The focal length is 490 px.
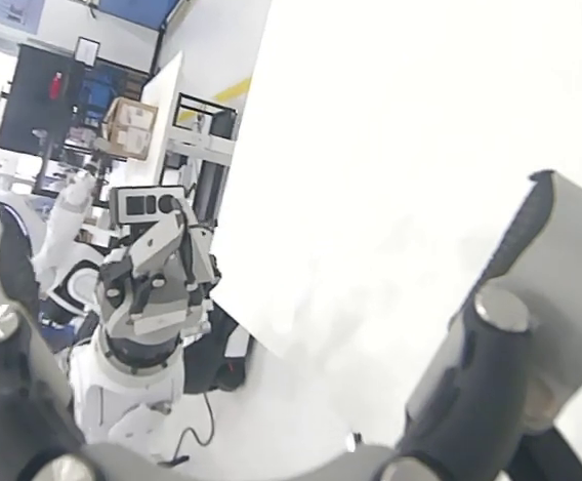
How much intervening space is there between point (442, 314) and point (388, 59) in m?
0.246

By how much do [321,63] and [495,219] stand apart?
330 millimetres

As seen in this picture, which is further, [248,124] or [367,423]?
[248,124]

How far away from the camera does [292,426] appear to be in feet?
5.763

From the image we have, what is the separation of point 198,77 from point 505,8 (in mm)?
3519

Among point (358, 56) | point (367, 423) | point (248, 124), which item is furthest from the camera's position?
point (248, 124)

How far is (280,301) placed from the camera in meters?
0.554

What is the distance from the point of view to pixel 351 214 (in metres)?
0.454

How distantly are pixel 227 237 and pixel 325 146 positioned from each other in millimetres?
277

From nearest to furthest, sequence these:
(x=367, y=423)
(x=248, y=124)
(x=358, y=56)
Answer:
(x=367, y=423) → (x=358, y=56) → (x=248, y=124)

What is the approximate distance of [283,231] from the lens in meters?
0.575

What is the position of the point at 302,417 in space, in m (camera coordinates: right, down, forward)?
(0.041, 0.593, 1.699)

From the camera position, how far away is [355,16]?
0.500 metres

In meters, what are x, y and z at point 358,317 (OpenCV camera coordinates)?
(0.059, 0.062, 0.420)

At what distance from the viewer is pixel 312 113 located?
558mm

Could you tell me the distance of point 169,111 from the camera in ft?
5.196

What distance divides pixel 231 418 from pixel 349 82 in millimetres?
1981

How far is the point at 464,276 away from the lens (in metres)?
0.328

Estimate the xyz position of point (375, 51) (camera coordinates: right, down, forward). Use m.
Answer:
(0.088, -0.197, 0.460)

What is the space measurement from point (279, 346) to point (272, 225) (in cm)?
15.6

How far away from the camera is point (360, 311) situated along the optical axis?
1.376 feet
